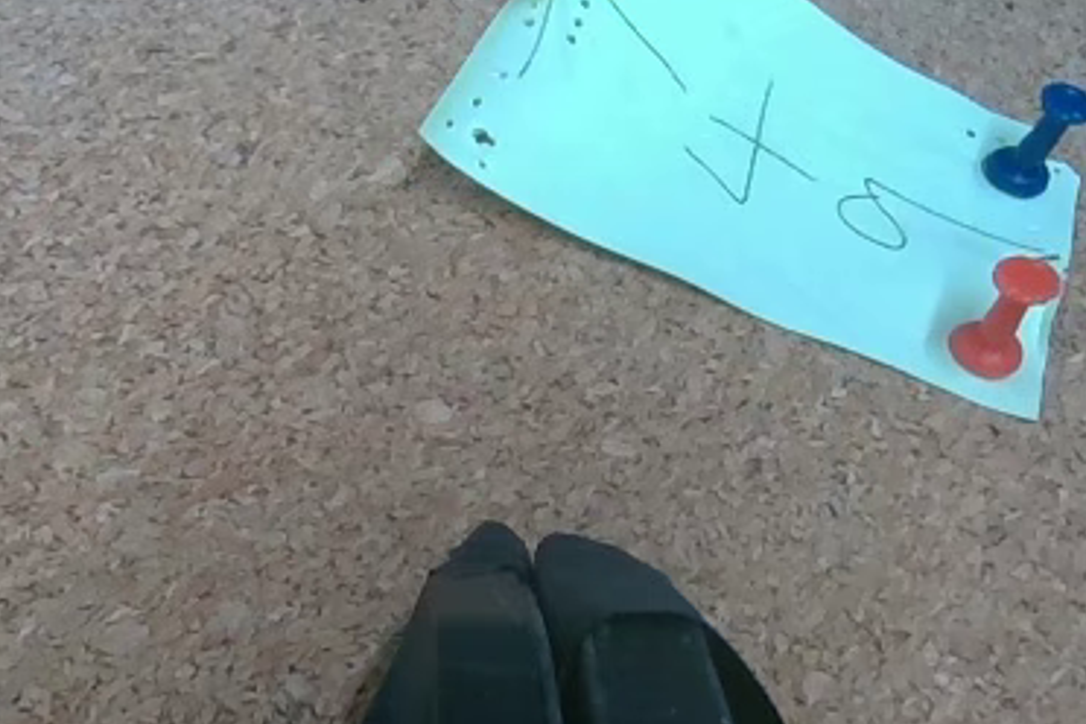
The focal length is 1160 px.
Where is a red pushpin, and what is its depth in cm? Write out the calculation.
Pixel: (1002, 322)
Opposite edges: (969, 369), (1047, 263)
Apparent size = √((1047 - 969)² + (369 - 263)²) = 132 px
Physical size ≈ 1.4 cm
Distance from the camera = focal length × physical size / apparent size = 1160 × 1.4 / 132 = 12.3 cm
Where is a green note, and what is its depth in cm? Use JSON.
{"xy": [763, 138], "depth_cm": 14.6}
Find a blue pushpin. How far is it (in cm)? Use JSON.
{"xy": [1029, 144], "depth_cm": 14.3}
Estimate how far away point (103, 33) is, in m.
0.147
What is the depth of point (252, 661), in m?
0.101
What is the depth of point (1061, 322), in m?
0.134
